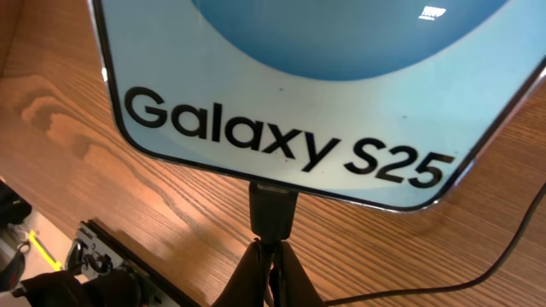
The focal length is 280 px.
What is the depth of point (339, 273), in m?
0.320
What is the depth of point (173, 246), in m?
0.410
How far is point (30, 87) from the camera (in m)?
0.564
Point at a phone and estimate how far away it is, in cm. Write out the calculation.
Pixel: (342, 99)
Edges: (112, 105), (517, 105)
Apparent size = 517 - 112 = 405 px
Physical size ≈ 6.9 cm
Distance = focal length × physical size / apparent size = 280 × 6.9 / 405 = 4.8 cm
